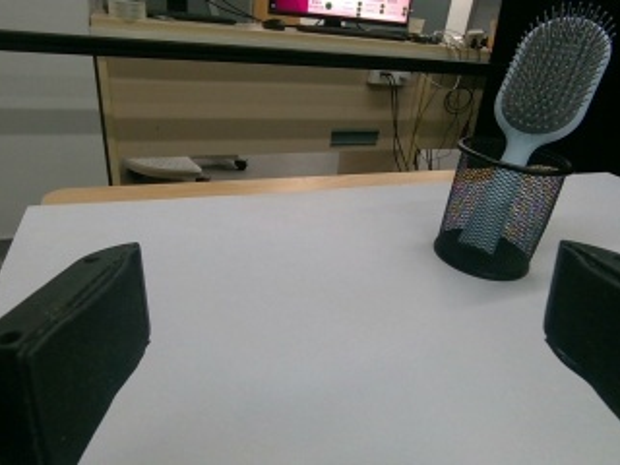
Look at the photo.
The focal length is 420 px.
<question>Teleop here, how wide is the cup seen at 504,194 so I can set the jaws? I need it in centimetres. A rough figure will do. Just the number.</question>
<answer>8</answer>
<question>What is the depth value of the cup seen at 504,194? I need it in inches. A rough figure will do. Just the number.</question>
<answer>13</answer>
